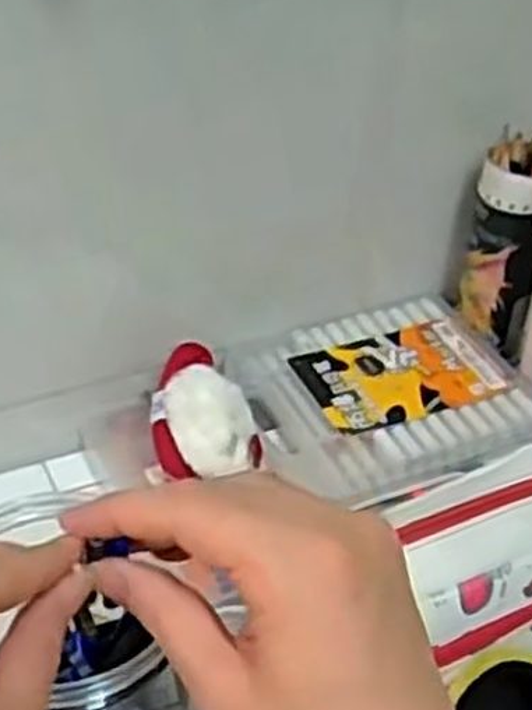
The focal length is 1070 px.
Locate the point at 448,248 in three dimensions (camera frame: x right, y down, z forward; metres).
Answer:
(0.122, -0.069, 0.733)

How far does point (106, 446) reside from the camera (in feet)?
2.23

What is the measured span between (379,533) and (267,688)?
0.193 ft

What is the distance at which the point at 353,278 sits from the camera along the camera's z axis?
0.71m

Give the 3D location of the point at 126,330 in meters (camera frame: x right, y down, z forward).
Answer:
(-0.085, -0.013, 0.666)

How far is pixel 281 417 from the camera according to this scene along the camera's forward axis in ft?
2.15

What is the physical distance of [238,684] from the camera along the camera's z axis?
31.8cm

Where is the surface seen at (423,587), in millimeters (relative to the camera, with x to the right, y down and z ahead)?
(74, 109, 489)

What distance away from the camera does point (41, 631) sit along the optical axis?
327mm

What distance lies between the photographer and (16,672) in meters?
0.31

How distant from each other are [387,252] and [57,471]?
0.26 m

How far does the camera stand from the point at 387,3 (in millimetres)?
623

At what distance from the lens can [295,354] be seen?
2.305 ft

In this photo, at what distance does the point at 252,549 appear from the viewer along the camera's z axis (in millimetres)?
310

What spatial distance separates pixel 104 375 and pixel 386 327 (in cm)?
18.8
